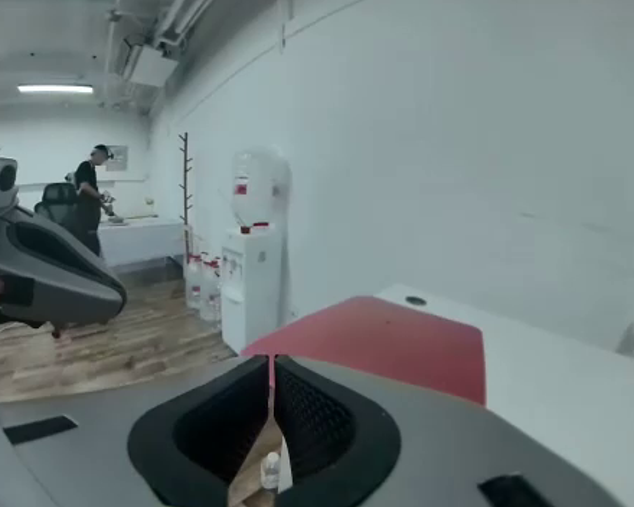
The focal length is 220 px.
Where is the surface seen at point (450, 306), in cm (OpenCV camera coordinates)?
(41.8, 16.2, 64.0)

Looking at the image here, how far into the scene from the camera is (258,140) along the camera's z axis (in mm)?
1362

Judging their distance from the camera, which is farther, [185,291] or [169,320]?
[185,291]

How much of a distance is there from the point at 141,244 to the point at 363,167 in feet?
7.35

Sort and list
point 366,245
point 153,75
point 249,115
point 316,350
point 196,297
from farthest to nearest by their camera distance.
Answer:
point 153,75 > point 196,297 > point 249,115 > point 366,245 > point 316,350

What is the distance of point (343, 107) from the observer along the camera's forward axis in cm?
96.6

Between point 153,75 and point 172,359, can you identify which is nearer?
point 172,359

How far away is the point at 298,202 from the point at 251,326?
0.80 metres

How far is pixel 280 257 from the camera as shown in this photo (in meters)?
1.33

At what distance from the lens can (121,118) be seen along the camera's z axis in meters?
2.88

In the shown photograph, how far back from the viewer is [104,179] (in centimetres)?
294.3

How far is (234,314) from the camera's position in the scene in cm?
127.9

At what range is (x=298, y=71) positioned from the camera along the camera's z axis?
1.08m

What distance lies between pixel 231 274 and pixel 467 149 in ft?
4.28

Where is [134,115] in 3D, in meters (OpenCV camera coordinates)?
(-3.665, -2.911, 3.068)

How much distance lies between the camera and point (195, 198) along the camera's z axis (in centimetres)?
209.9

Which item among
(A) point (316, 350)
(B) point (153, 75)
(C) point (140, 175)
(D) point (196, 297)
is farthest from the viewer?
(C) point (140, 175)

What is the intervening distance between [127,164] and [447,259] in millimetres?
5284

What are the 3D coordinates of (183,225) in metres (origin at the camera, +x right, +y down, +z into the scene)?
(-1.382, -0.295, 1.990)

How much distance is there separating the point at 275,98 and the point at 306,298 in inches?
50.94

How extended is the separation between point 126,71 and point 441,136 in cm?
387.4

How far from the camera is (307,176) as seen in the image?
116.2 cm

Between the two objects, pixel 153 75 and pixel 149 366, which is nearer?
pixel 149 366
